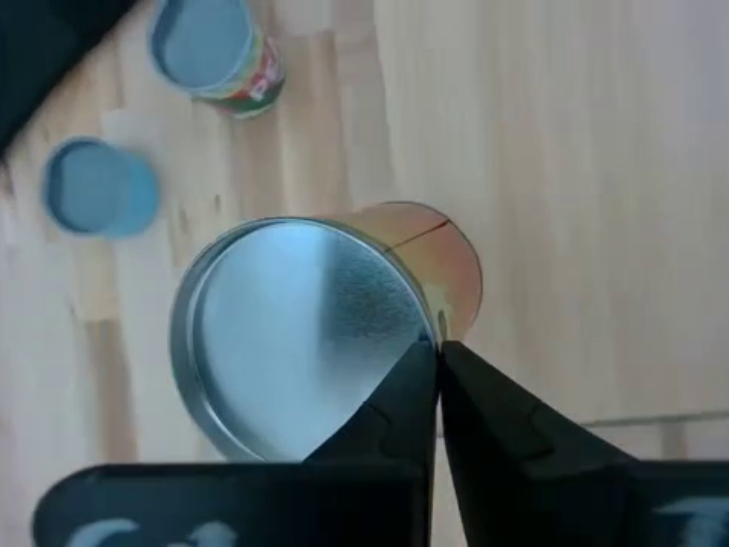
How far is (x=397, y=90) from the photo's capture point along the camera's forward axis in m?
0.276

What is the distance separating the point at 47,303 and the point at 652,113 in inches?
16.49

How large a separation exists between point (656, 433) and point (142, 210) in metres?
0.364

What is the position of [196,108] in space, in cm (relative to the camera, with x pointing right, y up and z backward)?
(-11.6, 11.5, -34.9)

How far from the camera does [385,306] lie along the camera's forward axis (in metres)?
0.118

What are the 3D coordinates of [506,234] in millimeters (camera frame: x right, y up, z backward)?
(77, 21, -265)

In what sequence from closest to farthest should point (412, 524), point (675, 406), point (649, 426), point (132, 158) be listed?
point (412, 524)
point (675, 406)
point (649, 426)
point (132, 158)

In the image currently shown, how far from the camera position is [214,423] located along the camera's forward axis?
0.427 ft

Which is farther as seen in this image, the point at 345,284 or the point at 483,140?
the point at 483,140

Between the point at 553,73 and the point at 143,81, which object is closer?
the point at 553,73

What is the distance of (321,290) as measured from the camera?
12.2 centimetres

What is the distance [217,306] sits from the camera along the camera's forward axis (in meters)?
0.129

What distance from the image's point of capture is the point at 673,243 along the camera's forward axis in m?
0.248

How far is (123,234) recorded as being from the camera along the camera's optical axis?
1.151 ft

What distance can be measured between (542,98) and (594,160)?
4.4 cm

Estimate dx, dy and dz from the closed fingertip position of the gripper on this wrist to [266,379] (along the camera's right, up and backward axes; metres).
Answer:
(-0.041, -0.007, -0.019)

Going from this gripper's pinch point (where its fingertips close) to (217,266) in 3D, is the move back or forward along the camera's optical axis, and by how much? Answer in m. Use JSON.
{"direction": "forward", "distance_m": 0.018}

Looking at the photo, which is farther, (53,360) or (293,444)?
(53,360)

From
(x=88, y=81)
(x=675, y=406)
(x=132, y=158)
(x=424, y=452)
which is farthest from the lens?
(x=88, y=81)

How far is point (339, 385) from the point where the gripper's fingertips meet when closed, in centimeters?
2.7

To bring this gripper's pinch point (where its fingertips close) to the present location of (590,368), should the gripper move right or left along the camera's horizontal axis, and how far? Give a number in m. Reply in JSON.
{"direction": "right", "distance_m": 0.105}

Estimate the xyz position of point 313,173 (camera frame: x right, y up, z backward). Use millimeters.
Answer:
(-34, 67, -333)

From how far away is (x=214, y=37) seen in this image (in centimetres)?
29.4

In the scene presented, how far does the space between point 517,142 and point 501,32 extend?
0.061 m

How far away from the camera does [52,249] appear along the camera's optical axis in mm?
373

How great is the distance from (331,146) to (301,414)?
0.779 feet

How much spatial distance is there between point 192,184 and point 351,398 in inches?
10.74
